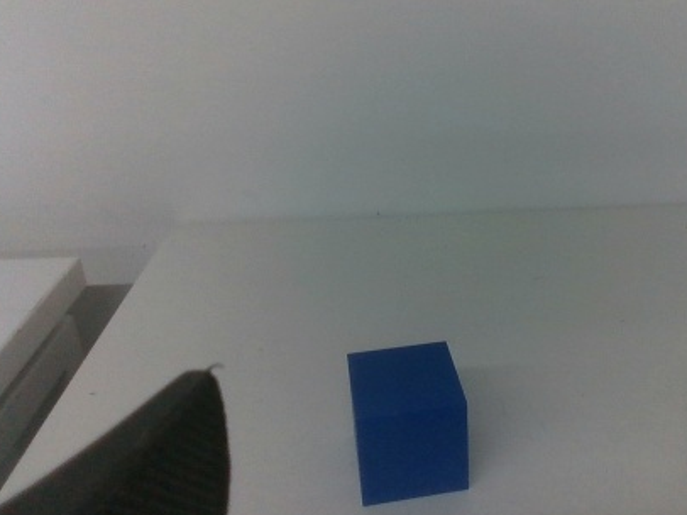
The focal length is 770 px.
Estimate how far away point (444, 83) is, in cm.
58.8
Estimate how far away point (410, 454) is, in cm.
33.7
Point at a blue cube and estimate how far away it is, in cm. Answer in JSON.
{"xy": [410, 419], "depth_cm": 32.7}
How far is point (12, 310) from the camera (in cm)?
52.1
